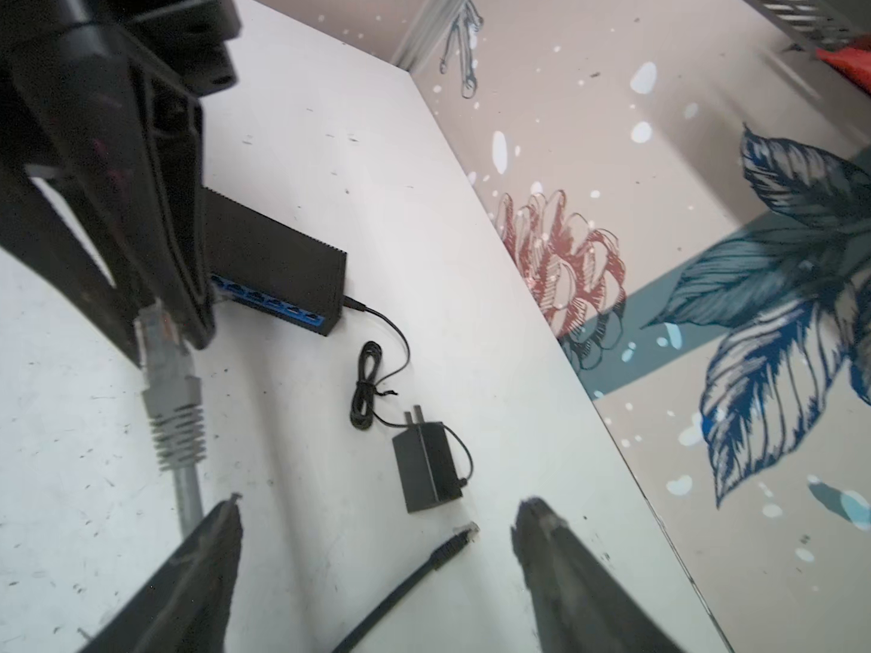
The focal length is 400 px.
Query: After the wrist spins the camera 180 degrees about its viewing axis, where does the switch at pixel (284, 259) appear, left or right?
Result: right
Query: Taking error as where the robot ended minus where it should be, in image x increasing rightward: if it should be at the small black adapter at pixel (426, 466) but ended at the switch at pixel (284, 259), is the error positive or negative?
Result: negative
